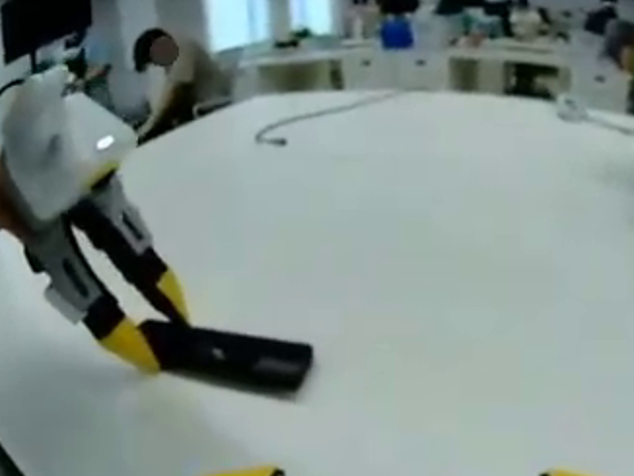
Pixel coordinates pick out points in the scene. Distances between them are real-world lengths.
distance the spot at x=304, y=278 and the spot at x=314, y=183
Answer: Approximately 21.7 cm.
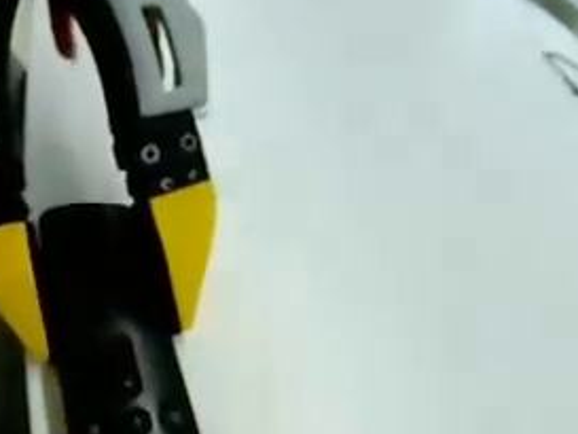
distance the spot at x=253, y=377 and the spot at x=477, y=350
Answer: Approximately 10.2 cm.
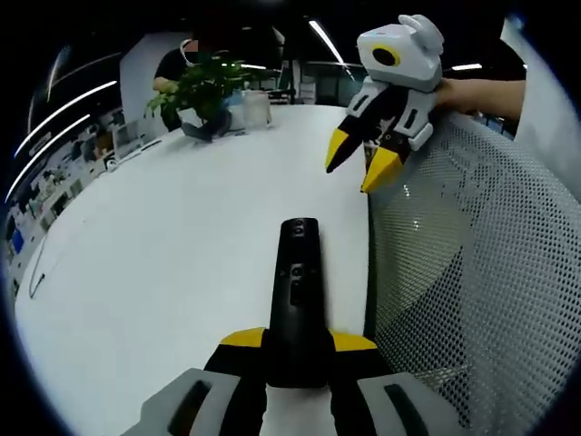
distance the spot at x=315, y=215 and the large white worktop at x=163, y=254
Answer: Approximately 18.7 cm.
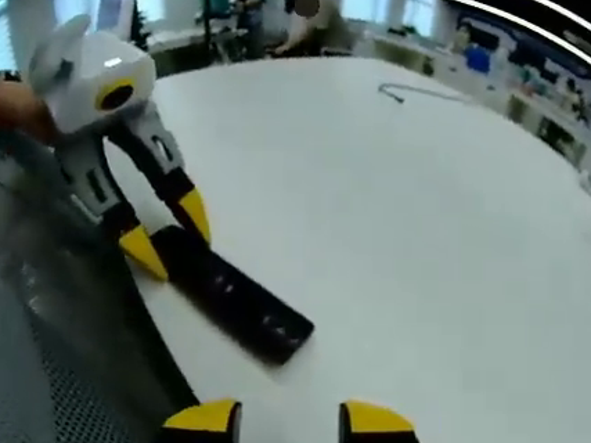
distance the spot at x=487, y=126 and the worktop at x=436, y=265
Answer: Approximately 61.7 cm.
